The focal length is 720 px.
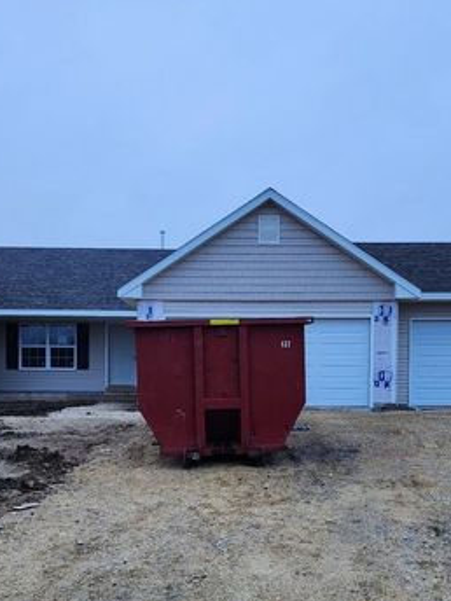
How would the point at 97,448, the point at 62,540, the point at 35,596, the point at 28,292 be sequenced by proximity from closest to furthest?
the point at 35,596 → the point at 62,540 → the point at 97,448 → the point at 28,292

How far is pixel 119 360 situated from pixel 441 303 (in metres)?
9.58

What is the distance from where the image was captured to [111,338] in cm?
2116

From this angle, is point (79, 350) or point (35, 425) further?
point (79, 350)

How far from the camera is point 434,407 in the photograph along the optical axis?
624 inches

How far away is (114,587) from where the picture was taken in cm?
491

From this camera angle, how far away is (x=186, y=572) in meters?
5.20

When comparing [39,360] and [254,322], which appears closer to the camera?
[254,322]

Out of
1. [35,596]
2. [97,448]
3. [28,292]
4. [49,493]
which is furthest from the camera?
[28,292]

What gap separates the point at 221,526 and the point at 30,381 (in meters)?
15.7

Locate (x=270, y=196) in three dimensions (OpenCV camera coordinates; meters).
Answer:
(0.92, -2.12, 15.26)

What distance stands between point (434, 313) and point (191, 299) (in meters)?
5.42

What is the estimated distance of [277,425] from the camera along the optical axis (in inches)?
346

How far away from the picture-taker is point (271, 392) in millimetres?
8803

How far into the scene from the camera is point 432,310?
16.1 meters

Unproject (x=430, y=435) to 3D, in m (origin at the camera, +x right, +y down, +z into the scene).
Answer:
(3.10, 2.05, 10.75)

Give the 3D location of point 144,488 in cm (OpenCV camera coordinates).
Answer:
(-89, 205, 774)

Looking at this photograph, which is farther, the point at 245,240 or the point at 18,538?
the point at 245,240

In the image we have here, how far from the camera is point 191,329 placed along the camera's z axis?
8738 mm

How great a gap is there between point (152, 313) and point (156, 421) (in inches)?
261

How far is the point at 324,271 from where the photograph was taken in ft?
50.6

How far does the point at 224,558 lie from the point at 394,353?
1058 cm

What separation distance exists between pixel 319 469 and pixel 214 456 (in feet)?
4.79
